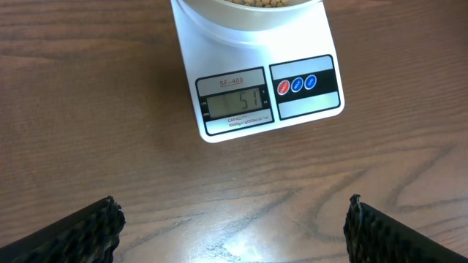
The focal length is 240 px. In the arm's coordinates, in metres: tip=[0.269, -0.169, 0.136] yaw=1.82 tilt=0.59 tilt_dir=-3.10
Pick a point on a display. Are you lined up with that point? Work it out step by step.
Display: pixel (239, 101)
Spot straight below the gripper: (215, 182)
Offset right in the image ≈ 0.020 m
Offset up in the image ≈ 0.078 m
Image right, in the arm's axes = (cos(yaw), sin(yaw)) = (cos(1.82), sin(1.82)) = (-0.247, 0.969)
Image up, in the arm's axes = (-sin(yaw), cos(yaw)) = (-0.969, -0.247)
Move = offset right × image right + offset up × image up = 0.020 × (-0.247, 0.969) + 0.078 × (-0.969, -0.247) = (-0.081, 0.000) m
Goal = tip + move = (0.269, -0.169) + (-0.081, 0.000) = (0.188, -0.169) m
Length of the move = √((-0.081)² + 0.000²) = 0.081 m
Lined up (within 0.02 m)? 0.081 ≥ 0.02, so no
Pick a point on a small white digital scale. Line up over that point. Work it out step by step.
Small white digital scale: pixel (265, 85)
Spot straight below the gripper: (215, 182)
Offset right in the image ≈ 0.045 m
Offset up in the image ≈ 0.095 m
Image right, in the arm's axes = (cos(yaw), sin(yaw)) = (cos(1.82), sin(1.82)) = (-0.247, 0.969)
Image up, in the arm's axes = (-sin(yaw), cos(yaw)) = (-0.969, -0.247)
Move = offset right × image right + offset up × image up = 0.045 × (-0.247, 0.969) + 0.095 × (-0.969, -0.247) = (-0.103, 0.020) m
Goal = tip + move = (0.269, -0.169) + (-0.103, 0.020) = (0.166, -0.149) m
Length of the move = √((-0.103)² + 0.020²) = 0.105 m
Lined up before the move (within 0.02 m)? 0.105 ≥ 0.02, so no
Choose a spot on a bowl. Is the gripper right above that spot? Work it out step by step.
Bowl: pixel (238, 17)
Spot straight below the gripper: (215, 182)
Offset right in the image ≈ 0.008 m
Offset up in the image ≈ 0.121 m
Image right, in the arm's axes = (cos(yaw), sin(yaw)) = (cos(1.82), sin(1.82)) = (-0.247, 0.969)
Image up, in the arm's axes = (-sin(yaw), cos(yaw)) = (-0.969, -0.247)
Move = offset right × image right + offset up × image up = 0.008 × (-0.247, 0.969) + 0.121 × (-0.969, -0.247) = (-0.119, -0.022) m
Goal = tip + move = (0.269, -0.169) + (-0.119, -0.022) = (0.150, -0.191) m
Length of the move = √((-0.119)² + (-0.022)²) = 0.121 m
Lined up (within 0.02 m)? 0.121 ≥ 0.02, so no
